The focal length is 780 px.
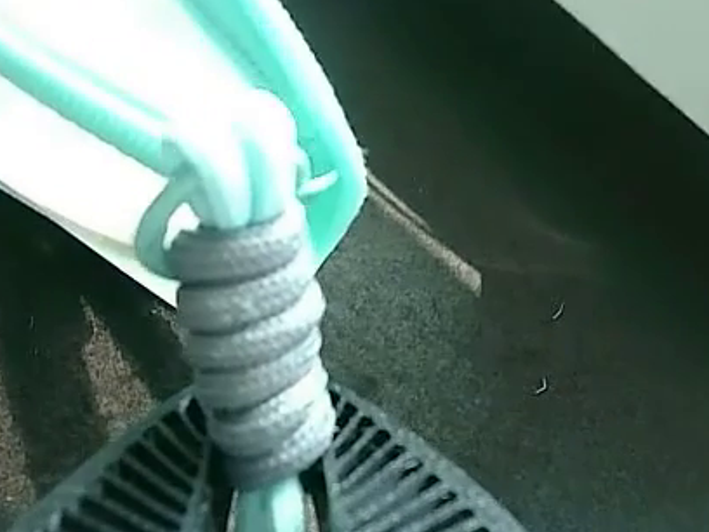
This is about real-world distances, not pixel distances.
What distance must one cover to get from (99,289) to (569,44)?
0.293m

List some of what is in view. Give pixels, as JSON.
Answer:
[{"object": "pouch", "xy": [89, 0]}]

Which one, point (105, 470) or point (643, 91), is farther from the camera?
point (643, 91)

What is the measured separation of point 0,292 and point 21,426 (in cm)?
5.1

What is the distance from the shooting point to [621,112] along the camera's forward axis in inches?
16.98

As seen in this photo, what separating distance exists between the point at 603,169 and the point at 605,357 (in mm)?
105

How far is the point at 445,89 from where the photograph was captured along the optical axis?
0.399 meters

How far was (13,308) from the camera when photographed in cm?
28.4

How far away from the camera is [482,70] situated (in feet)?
1.355

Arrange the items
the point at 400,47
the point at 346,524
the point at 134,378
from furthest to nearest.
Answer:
the point at 400,47
the point at 134,378
the point at 346,524

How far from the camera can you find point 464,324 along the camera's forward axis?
34.2 centimetres

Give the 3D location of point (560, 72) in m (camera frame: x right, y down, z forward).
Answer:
(0.112, -0.106, 0.430)

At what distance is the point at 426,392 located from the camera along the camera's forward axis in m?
0.322

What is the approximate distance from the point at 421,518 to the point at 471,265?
0.269 metres

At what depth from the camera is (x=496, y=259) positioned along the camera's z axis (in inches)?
14.26

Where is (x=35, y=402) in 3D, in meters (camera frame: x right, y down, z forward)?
(-0.112, 0.048, 0.273)

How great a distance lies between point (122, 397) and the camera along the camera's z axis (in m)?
0.283

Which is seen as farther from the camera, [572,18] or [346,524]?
[572,18]
